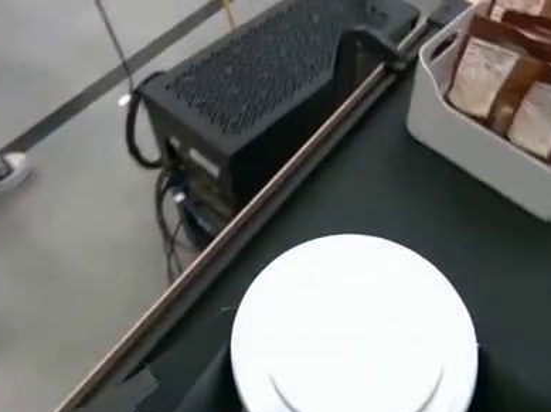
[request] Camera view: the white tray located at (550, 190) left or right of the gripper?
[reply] right
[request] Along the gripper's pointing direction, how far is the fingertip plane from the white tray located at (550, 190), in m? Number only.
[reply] 0.284
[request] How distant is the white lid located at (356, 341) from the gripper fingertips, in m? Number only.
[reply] 0.024
